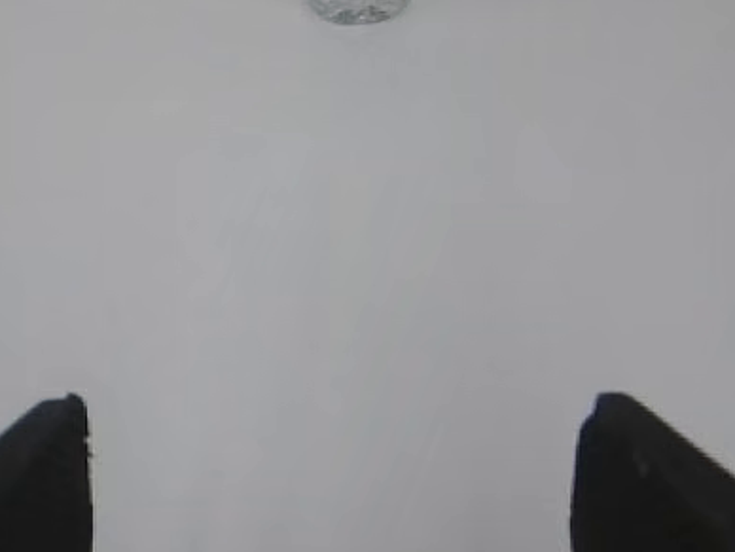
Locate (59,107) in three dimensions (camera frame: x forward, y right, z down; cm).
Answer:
(46.2, -15.5, -8.5)

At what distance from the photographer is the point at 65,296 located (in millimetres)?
396

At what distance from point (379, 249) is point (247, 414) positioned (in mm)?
98

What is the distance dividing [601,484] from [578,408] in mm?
268

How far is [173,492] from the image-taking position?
346 millimetres

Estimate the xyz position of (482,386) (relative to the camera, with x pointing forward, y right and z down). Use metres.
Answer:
(0.375, 0.046, 0.044)

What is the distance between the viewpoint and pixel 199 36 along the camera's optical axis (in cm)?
49.5

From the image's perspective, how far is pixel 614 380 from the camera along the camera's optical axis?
0.38 meters

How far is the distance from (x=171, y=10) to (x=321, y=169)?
14.4cm

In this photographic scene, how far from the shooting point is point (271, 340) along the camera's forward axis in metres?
0.39

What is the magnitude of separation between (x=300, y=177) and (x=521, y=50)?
0.480 feet

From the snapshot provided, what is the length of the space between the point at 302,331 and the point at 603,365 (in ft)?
0.41

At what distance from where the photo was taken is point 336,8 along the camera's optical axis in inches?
19.40

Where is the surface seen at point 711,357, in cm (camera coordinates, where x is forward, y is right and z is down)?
(38.6, 13.9, 3.3)

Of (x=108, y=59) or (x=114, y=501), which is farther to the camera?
(x=108, y=59)

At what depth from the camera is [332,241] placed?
417 mm

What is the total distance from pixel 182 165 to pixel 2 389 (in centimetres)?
13.5

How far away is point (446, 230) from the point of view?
422mm

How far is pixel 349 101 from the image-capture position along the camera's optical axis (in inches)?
18.51

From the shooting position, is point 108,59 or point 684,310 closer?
point 684,310
